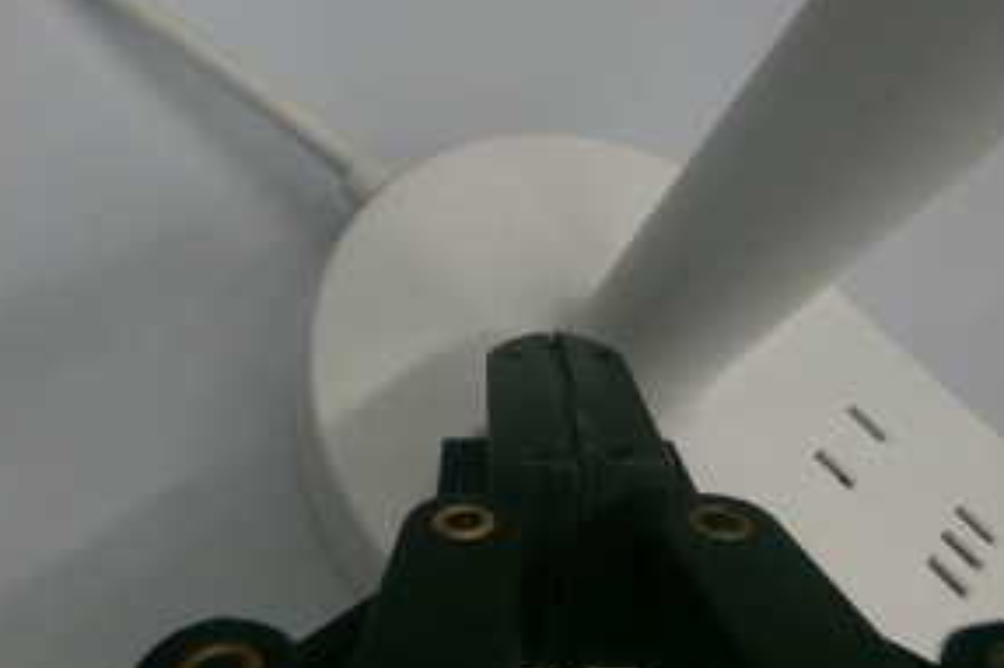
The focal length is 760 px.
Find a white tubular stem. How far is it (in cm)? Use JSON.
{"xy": [949, 26], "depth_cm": 5.9}
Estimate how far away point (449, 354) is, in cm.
11.7
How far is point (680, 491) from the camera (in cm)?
7.9
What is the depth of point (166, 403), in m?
0.133
